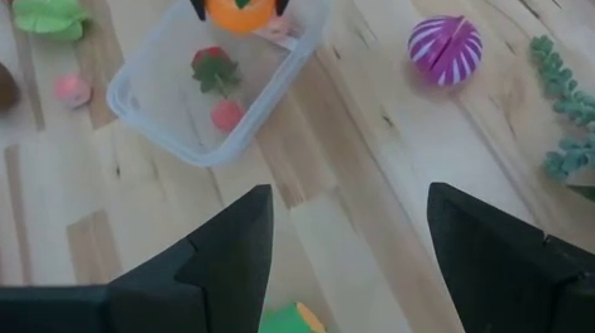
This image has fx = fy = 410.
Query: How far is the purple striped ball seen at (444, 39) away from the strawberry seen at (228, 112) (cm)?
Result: Roughly 18 cm.
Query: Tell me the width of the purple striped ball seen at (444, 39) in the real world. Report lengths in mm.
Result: My estimate is 51 mm.
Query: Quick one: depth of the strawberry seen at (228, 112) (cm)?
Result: It's 33 cm away.
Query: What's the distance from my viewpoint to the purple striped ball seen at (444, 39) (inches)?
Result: Its depth is about 12 in.
